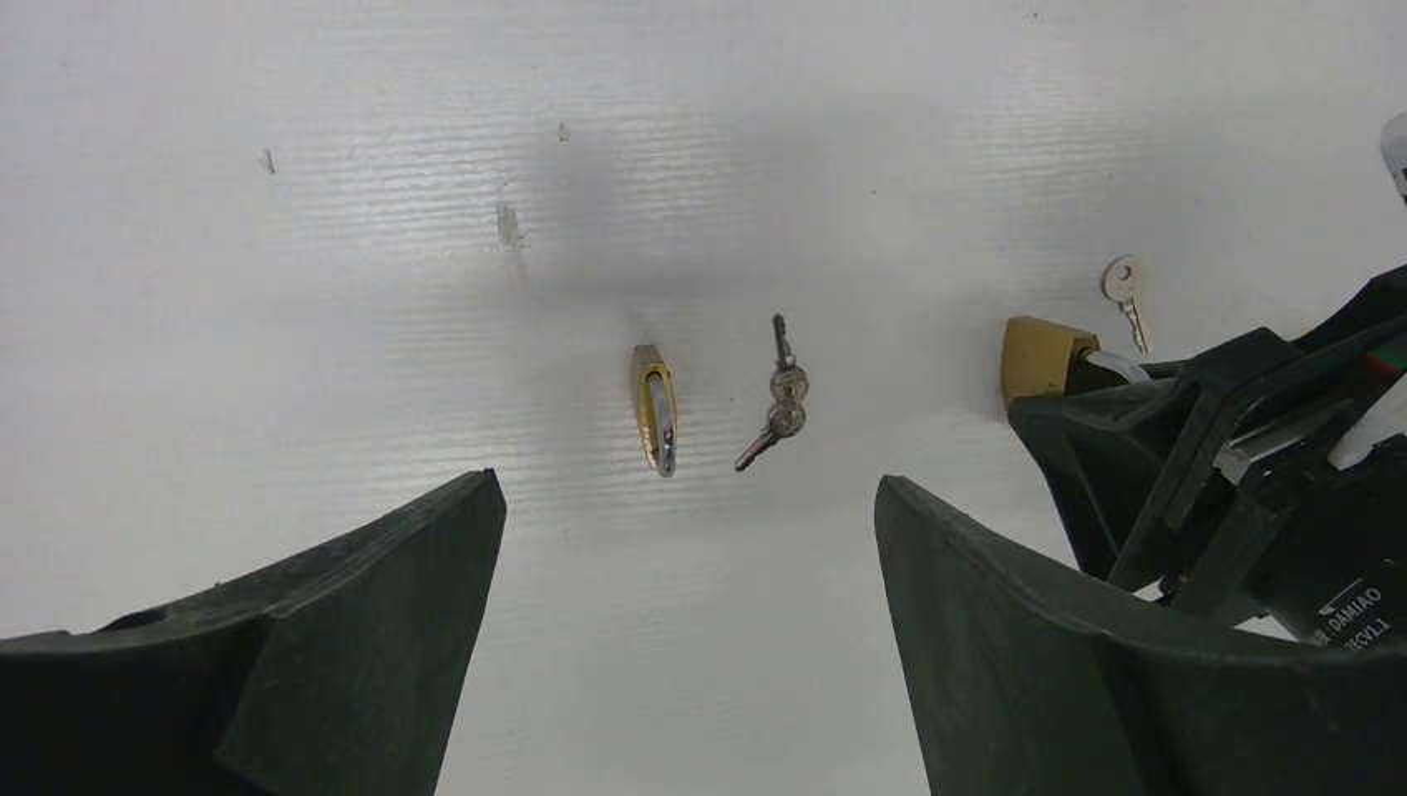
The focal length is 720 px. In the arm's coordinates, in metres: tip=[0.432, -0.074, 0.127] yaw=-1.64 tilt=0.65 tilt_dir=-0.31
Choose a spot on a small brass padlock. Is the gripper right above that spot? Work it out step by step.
Small brass padlock: pixel (652, 385)
Going straight down, the gripper lands at: (653, 387)
Error right in the image ≈ 0.000 m
Error up in the image ≈ 0.000 m
Image right, in the arm's axes = (cos(yaw), sin(yaw)) = (cos(-1.64), sin(-1.64)) = (-0.069, -0.998)
Image up, in the arm's axes = (-sin(yaw), cos(yaw)) = (0.998, -0.069)
Move = error right · image right + error up · image up = 0.000 · (-0.069, -0.998) + 0.000 · (0.998, -0.069) = (0.000, 0.000) m
Goal = tip + move = (0.432, -0.074) + (0.000, 0.000) = (0.432, -0.074) m
Distance to move = √(0.000² + 0.000²) = 0.000 m
Lined up (within 0.02 m)? 0.000 < 0.02, so yes
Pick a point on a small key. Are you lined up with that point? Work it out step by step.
Small key: pixel (1125, 272)
Going straight down, the gripper lands at: (653, 387)
Error right in the image ≈ 0.193 m
Error up in the image ≈ 0.032 m
Image right, in the arm's axes = (cos(yaw), sin(yaw)) = (cos(-1.64), sin(-1.64)) = (-0.069, -0.998)
Image up, in the arm's axes = (-sin(yaw), cos(yaw)) = (0.998, -0.069)
Move = error right · image right + error up · image up = 0.193 · (-0.069, -0.998) + 0.032 · (0.998, -0.069) = (0.019, -0.195) m
Goal = tip + move = (0.432, -0.074) + (0.019, -0.195) = (0.451, -0.269) m
Distance to move = √(0.019² + (-0.195)²) = 0.196 m
Lined up (within 0.02 m)? 0.196 ≥ 0.02, so no
